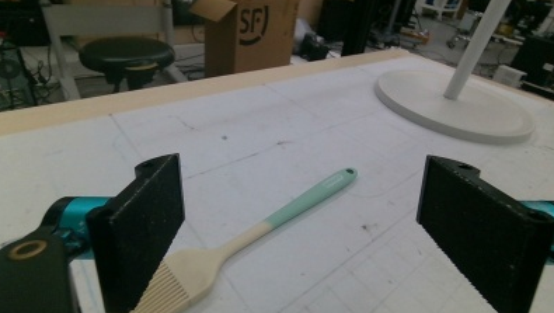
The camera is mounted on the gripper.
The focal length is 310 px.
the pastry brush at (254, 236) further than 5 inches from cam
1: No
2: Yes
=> 2
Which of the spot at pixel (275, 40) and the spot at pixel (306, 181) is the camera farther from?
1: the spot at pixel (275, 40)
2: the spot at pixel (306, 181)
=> 1
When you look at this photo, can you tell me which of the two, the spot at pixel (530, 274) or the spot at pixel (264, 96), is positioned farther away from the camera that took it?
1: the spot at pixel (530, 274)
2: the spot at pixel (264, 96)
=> 2
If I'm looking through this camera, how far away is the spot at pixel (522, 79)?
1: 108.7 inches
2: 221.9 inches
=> 1
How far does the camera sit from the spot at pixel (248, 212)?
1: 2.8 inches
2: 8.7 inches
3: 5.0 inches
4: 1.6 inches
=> 2
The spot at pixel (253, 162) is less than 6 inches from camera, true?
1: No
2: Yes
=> 1
